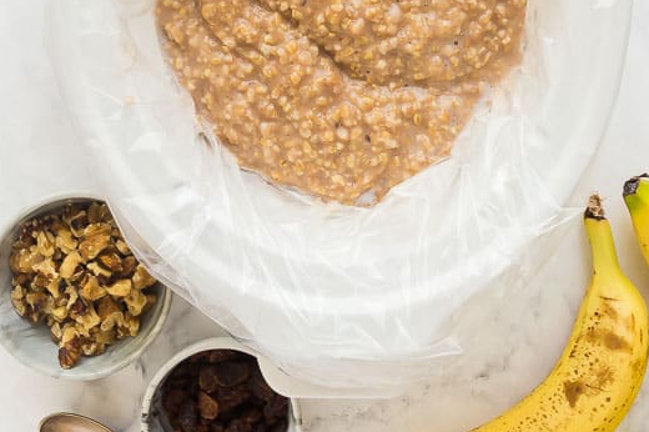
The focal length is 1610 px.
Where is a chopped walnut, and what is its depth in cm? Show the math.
Position in the image: (79, 280)
Edges: (45, 215), (111, 343)
Span in pixels = √((111 − 45)² + (343 − 215)²) = 144 px
True span ≈ 6.6 cm
Distance = focal length × true span / span in pixels = 1610 × 6.6 / 144 = 73.8 cm
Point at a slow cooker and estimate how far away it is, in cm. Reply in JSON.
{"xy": [106, 9], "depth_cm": 68.0}
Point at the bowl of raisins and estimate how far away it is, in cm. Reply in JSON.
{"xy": [219, 422], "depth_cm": 74.7}
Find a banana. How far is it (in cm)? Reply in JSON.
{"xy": [542, 413], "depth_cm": 74.5}
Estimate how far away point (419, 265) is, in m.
0.681
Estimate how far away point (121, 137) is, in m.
0.673
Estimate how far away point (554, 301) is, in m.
0.766
